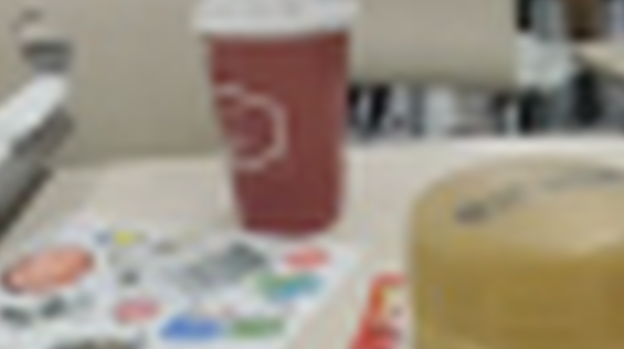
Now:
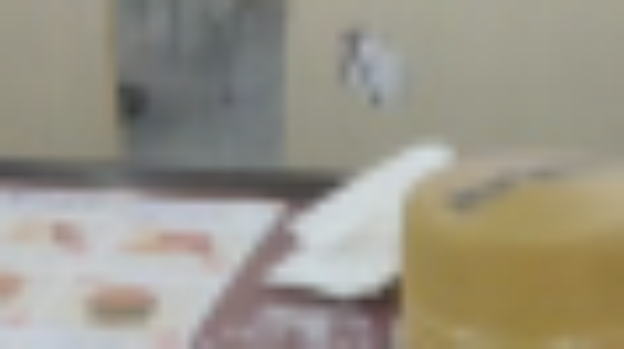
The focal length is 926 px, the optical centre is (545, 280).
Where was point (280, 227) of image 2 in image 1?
out of view
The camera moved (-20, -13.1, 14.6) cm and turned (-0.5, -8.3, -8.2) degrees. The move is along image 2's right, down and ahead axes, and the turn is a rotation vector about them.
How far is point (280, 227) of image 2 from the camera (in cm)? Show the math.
Same point in image 1: out of view, so can't triangulate
Depth by eye ≈ 52.1 cm
